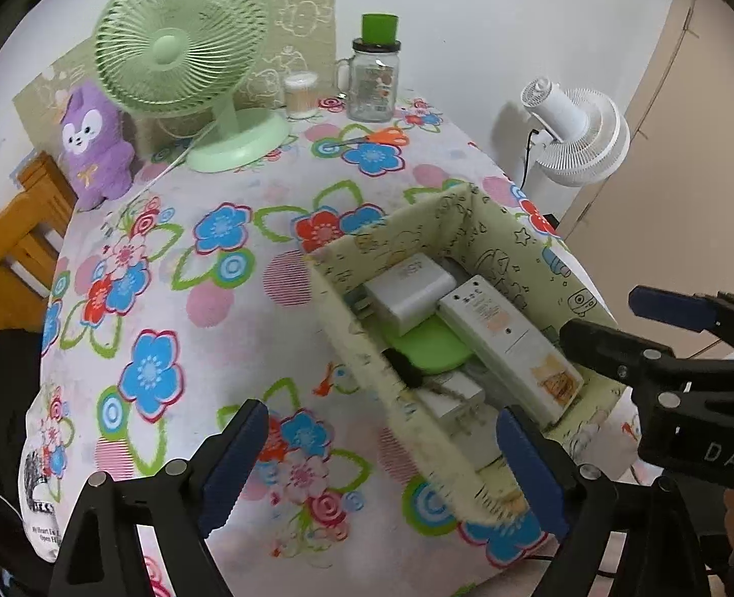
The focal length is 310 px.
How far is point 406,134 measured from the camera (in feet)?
1.44

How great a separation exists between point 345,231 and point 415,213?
130mm

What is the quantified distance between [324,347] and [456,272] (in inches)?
5.64

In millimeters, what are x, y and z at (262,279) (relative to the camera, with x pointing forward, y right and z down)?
(299, -104, -19)

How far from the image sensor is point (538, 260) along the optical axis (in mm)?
205

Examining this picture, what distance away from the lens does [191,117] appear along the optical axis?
1.409ft

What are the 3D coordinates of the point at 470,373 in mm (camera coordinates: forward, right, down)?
(223, 79, 57)

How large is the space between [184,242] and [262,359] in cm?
18.9

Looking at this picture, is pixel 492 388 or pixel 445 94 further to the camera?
pixel 445 94

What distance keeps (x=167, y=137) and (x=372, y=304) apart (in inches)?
20.77

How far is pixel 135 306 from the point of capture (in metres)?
0.28

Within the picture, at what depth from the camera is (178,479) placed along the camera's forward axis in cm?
6.4

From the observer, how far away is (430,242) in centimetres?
25.5

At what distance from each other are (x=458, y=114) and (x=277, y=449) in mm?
782

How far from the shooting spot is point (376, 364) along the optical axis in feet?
0.52

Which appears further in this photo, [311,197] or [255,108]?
[255,108]

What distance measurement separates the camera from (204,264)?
30.8 centimetres

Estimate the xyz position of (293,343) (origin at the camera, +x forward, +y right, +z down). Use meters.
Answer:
(0.267, -0.065, 0.039)

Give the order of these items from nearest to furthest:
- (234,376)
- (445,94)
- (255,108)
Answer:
(234,376) < (255,108) < (445,94)

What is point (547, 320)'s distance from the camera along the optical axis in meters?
0.22

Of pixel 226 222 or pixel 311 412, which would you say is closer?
pixel 311 412

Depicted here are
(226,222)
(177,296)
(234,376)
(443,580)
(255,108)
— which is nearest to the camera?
(443,580)

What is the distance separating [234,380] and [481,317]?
0.685ft
